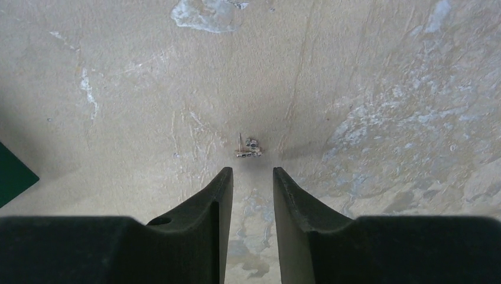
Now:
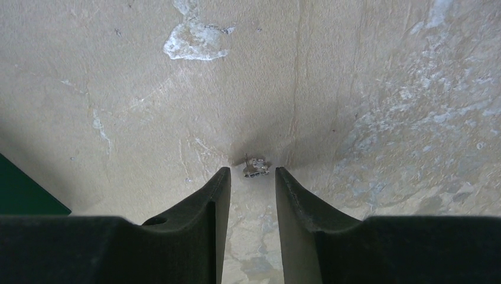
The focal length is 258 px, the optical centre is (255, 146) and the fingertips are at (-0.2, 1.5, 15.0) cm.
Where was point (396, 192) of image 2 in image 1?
[375, 185]
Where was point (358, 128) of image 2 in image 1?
[350, 120]
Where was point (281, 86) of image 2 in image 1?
[285, 69]
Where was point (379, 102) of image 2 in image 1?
[373, 96]
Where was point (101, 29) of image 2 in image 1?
out of view
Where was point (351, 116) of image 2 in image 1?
[346, 107]
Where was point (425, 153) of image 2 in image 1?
[406, 150]
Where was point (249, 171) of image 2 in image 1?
[240, 151]
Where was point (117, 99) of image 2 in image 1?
[112, 60]
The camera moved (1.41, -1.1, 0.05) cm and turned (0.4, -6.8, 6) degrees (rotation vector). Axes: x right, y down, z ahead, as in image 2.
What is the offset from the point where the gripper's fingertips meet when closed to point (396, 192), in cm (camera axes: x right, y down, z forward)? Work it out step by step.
Same point in image 1: (375, 185)
Lens distortion: small
Corrected for the turn = (375, 185) rotated by (-0.4, 6.8, -6) degrees = (419, 174)
Disparity in x = 419 - 396 = 23 px
Pixels from centre = 419 - 255 = 164 px
Depth = (focal length * move right - pixels from centre * move ahead) / disparity = (258 * 1.41 - 164 * 0.05) / 23 = (363.78 - 8.2) / 23 = 355.58 / 23 = 15.5 cm
Right of the camera = (x - centre x) * depth / focal length = (396 - 255) * 15.5 / 258 = 8.5 cm
Down from the camera = (y - centre y) * depth / focal length = (192 - 146) * 15.5 / 258 = 2.8 cm
Offset = (right, down, depth) - fingertips = (8.5, 2.8, 15.5) - (-0.2, 1.5, 15.0) = (8.7, 1.3, 0.5) cm
If I closed now, would that point be between the fingertips? no
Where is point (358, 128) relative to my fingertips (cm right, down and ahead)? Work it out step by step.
Same point in image 1: (350, 120)
Lens distortion: small
Corrected for the turn = (350, 120) rotated by (-0.4, 6.8, -6) degrees = (383, 109)
Disparity in x = 383 - 358 = 25 px
Pixels from centre = 383 - 255 = 128 px
Depth = (focal length * move right - pixels from centre * move ahead) / disparity = (258 * 1.41 - 128 * 0.05) / 25 = (363.78 - 6.4) / 25 = 357.38 / 25 = 14.3 cm
Right of the camera = (x - centre x) * depth / focal length = (358 - 255) * 14.3 / 258 = 5.7 cm
Down from the camera = (y - centre y) * depth / focal length = (128 - 146) * 14.3 / 258 = -1.0 cm
Offset = (right, down, depth) - fingertips = (5.7, -1.0, 14.3) - (-0.2, 1.5, 15.0) = (5.9, -2.5, -0.7) cm
If I closed now, would that point be between the fingertips? no
